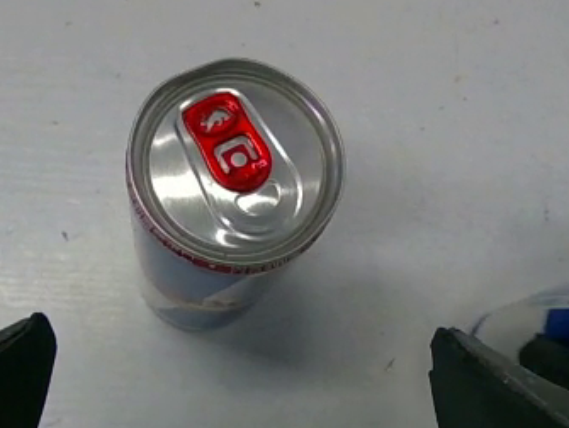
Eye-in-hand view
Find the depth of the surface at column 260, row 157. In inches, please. 6.2
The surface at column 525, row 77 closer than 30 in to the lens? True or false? True.
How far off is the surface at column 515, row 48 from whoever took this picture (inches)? 13.6
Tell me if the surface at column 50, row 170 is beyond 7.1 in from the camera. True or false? True.
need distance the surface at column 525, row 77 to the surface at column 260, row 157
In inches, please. 9.0
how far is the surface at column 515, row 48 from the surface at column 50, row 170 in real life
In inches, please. 9.2
